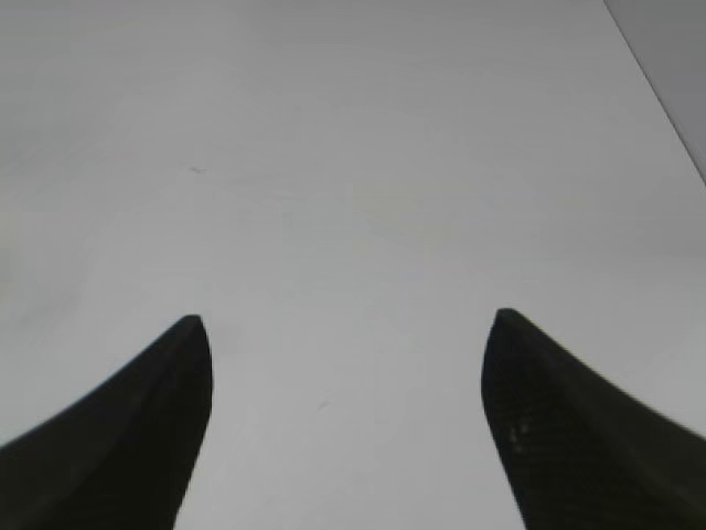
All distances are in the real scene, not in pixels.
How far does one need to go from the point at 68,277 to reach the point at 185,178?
113 millimetres

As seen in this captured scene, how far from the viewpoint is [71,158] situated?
44.9 cm

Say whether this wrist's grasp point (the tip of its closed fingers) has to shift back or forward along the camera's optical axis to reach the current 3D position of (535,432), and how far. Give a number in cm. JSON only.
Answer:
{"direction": "back", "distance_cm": 2.5}

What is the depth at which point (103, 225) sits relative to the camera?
0.406 meters

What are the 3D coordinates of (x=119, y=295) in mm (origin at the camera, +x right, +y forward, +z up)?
(-160, 370, -34)

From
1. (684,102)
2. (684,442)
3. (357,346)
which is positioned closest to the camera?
(684,442)

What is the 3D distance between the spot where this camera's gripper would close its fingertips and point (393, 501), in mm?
204

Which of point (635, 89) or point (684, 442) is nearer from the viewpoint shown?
point (684, 442)

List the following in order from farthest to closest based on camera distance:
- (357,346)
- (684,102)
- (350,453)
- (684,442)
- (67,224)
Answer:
(684,102)
(67,224)
(357,346)
(350,453)
(684,442)

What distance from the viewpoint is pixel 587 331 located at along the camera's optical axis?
0.348 meters

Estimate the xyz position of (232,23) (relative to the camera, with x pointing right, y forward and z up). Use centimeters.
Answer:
(-12.7, 56.4, 22.9)

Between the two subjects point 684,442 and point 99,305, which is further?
point 99,305

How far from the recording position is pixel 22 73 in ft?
1.702

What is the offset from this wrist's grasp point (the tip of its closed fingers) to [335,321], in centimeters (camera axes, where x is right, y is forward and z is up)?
(-1.2, 23.4, -2.5)

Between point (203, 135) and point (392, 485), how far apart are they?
1.040ft

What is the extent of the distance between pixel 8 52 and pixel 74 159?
0.623 ft

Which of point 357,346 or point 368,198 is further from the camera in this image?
point 368,198

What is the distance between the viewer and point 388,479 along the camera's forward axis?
29.8cm

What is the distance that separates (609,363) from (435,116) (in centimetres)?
24.7

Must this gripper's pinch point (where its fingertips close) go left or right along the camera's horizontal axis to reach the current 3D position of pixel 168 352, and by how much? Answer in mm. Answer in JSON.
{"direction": "left", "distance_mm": 32}

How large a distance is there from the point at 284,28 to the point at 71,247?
0.308 m

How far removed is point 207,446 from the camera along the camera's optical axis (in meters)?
0.310

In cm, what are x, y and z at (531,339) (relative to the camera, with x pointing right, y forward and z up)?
(3.4, 10.5, -1.8)

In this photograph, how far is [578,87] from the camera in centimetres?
49.4

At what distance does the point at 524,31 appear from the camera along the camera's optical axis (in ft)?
1.797

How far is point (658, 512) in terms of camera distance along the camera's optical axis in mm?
60

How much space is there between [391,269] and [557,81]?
0.859 feet
